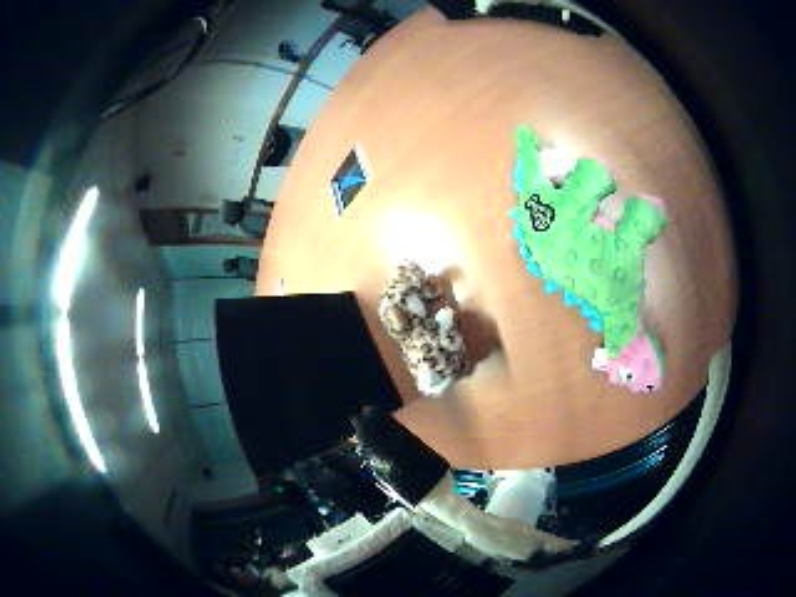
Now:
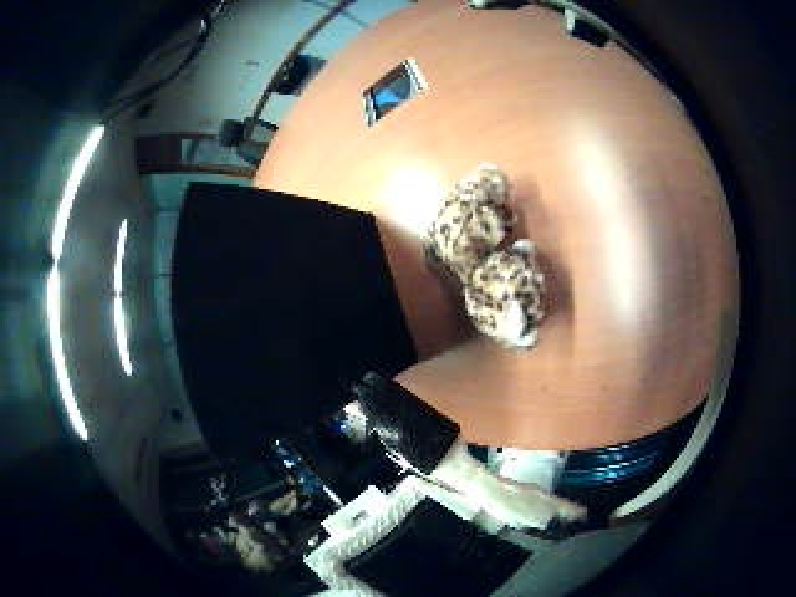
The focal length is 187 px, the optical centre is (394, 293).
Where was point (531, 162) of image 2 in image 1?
[450, 233]
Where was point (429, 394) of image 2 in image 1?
[417, 430]
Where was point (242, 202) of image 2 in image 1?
[253, 310]
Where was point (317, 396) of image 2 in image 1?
[319, 435]
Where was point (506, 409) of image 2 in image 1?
[476, 436]
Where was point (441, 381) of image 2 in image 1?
[423, 419]
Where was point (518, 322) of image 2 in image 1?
[428, 378]
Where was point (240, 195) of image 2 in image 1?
[250, 304]
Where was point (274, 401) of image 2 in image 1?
[290, 438]
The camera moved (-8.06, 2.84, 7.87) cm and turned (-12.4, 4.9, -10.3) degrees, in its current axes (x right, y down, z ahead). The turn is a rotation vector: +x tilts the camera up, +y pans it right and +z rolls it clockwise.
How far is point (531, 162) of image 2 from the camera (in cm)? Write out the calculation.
Match in image 1: (450, 233)
Lens distortion: too large to triangulate
Estimated depth ≈ 15.5 cm
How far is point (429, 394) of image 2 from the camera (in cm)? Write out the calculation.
Match in image 1: (417, 430)
Lens distortion: too large to triangulate
Estimated depth ≈ 27.5 cm
